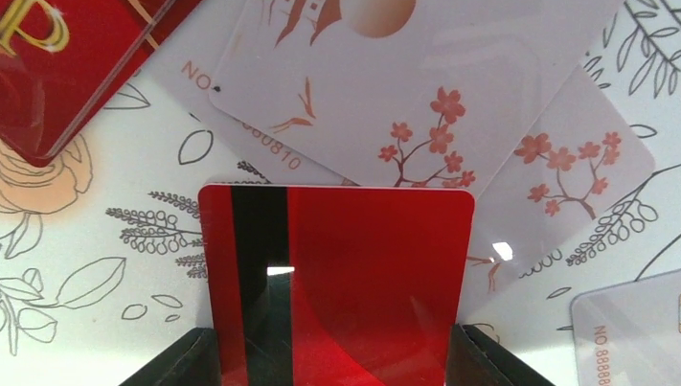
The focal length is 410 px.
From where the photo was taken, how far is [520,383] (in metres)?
0.064

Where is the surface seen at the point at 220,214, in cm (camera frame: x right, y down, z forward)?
(-2.4, 0.4, 8.2)

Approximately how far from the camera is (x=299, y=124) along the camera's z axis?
76 mm

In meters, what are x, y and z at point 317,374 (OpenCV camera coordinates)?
(-0.006, 0.043, 0.095)

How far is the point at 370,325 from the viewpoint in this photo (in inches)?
3.58

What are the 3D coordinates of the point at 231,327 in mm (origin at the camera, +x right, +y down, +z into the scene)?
(-25, 30, 91)

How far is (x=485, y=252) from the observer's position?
0.282 feet

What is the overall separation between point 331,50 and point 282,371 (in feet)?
0.235

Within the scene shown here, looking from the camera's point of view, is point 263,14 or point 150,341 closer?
point 263,14

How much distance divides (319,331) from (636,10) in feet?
0.279

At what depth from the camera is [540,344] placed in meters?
0.095

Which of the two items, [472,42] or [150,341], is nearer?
[472,42]

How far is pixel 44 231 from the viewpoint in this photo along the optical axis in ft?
0.273

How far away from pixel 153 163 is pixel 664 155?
9.8 centimetres

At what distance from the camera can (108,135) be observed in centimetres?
7.7

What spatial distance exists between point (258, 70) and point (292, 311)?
1.99 inches

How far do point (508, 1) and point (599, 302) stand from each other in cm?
6.6

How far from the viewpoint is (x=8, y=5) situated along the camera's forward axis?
67 millimetres

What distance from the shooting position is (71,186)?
8.0 cm

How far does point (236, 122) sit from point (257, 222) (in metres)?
0.020
